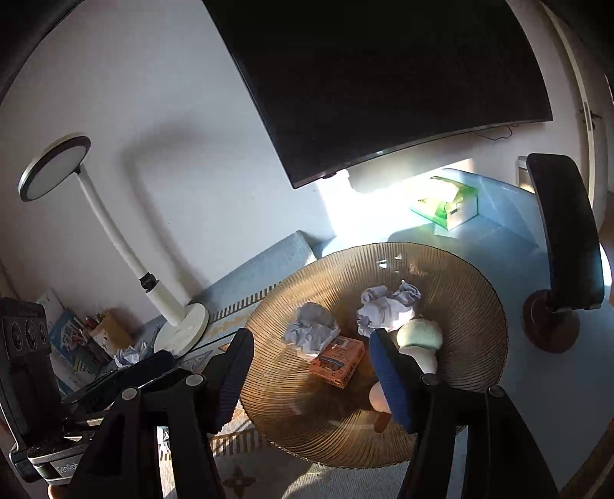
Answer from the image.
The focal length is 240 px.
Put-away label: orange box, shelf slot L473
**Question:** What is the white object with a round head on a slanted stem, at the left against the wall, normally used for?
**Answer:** Giving light

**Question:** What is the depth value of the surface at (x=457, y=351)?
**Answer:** 19.0 cm

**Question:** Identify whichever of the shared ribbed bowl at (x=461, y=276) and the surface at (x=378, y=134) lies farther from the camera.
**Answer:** the surface at (x=378, y=134)

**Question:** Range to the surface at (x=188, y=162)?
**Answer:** 38.1 cm

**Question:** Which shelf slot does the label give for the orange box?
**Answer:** The label gives shelf slot L473.

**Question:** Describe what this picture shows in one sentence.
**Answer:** Black gripper fingers reach toward a ribbed amber bowl holding crumpled paper, a small orange box and other items, with a lamp and a large dark screen behind it.

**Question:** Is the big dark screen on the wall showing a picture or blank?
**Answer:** The screen is blank.

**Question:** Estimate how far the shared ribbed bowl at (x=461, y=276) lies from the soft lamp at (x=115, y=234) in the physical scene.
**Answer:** 56.3 cm

